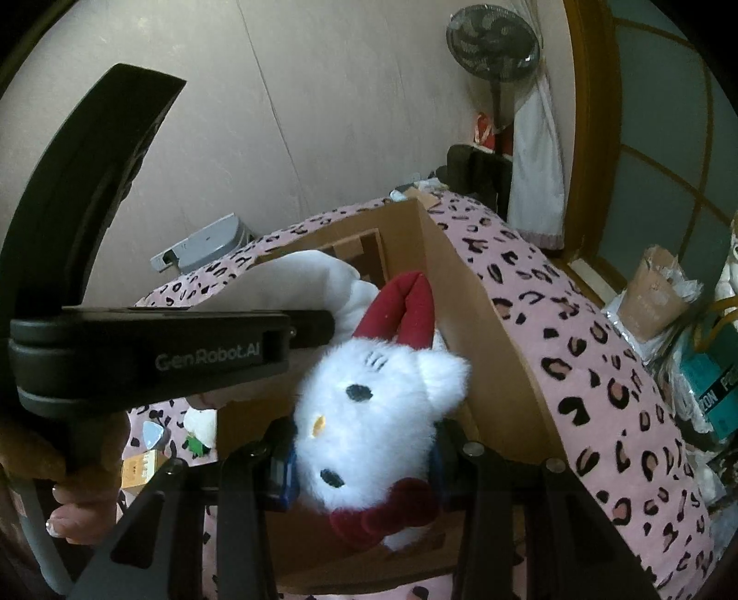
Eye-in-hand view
(1) What's the distance from my viewpoint to the small white plush near column 201, row 427? Roughly is fine. Write numbers in words.
Solution: Twenty-seven centimetres
(2) Which is farther away in this picture, the point near column 314, row 277 or the white cat plush near column 369, row 416?
Solution: The point near column 314, row 277
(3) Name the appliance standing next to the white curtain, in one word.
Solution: Fan
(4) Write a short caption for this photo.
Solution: Gripper holding a plush toy
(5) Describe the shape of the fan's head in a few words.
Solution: Round and disc-like
(6) Estimate depth: the surface at column 512, row 371. Roughly is fine. Write numbers in words.
Solution: Twelve centimetres
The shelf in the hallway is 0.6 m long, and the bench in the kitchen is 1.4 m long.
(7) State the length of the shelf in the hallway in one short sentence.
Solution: The shelf in the hallway is 0.6 m long.
